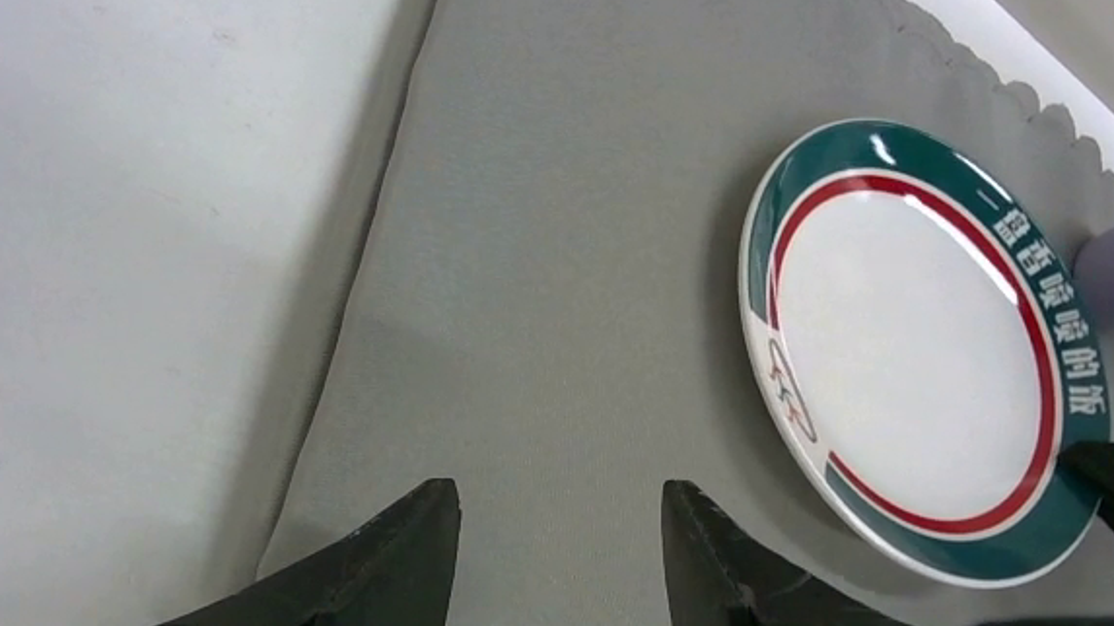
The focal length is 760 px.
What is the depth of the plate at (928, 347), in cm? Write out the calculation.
True size ≈ 20.2 cm
Edges: (825, 124), (1021, 582)
Apparent size = √((1021 − 825)² + (582 − 124)²) = 498 px
Depth = focal length × true size ÷ apparent size = 760 × 20.2 ÷ 498 = 30.8 cm
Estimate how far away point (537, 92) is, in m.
0.264
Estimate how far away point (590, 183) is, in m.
0.267
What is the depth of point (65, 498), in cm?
17.6
